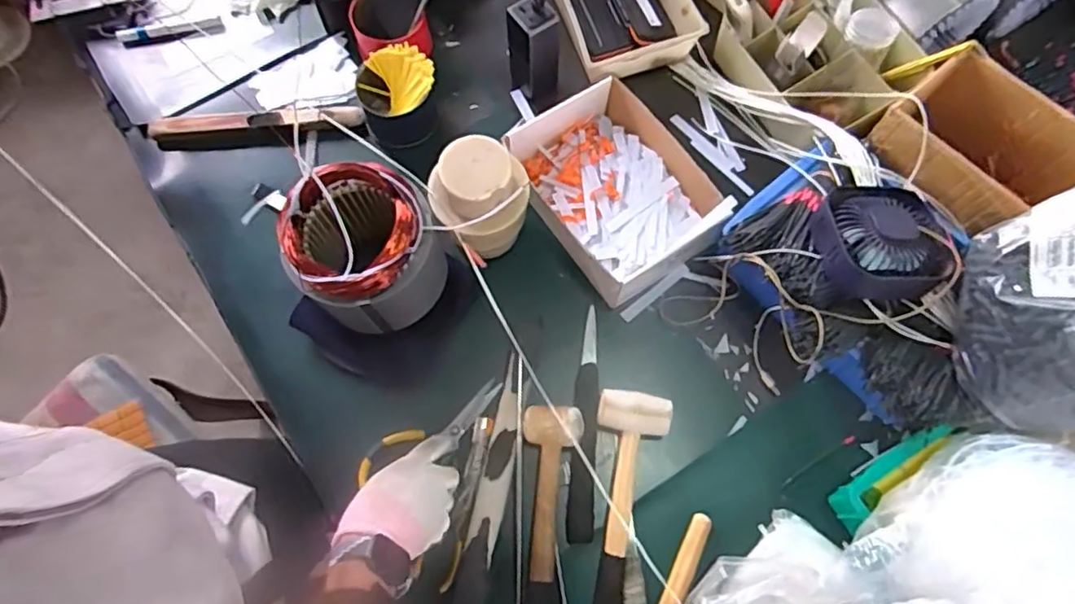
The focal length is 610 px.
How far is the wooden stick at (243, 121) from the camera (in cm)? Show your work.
Edges: (147, 127), (364, 116)
Actual size parallel to the image plane ≈ 29.3 cm
Apparent size = sqrt((364 - 147)^2 + (127 - 116)^2) = 217 px
Distance from the camera = focal length * actual size / apparent size = 610 * 29.3 / 217 = 82.4 cm
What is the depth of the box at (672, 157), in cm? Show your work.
Edges: (557, 104), (680, 265)
Actual size parallel to the image plane ≈ 25.2 cm
Apparent size = sqrt((680 - 557)^2 + (265 - 104)^2) = 203 px
Distance from the camera = focal length * actual size / apparent size = 610 * 25.2 / 203 = 75.7 cm
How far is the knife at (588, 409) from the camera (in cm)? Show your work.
Edges: (590, 305), (579, 543)
Actual size parallel to the image plane ≈ 27.3 cm
Apparent size = sqrt((590 - 579)^2 + (543 - 305)^2) = 238 px
Distance from the camera = focal length * actual size / apparent size = 610 * 27.3 / 238 = 70.0 cm
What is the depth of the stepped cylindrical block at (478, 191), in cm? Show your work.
Edges: (481, 135), (482, 260)
Actual size parallel to the image plane ≈ 14.3 cm
Apparent size = sqrt((482 - 481)^2 + (260 - 135)^2) = 125 px
Distance from the camera = focal length * actual size / apparent size = 610 * 14.3 / 125 = 69.8 cm
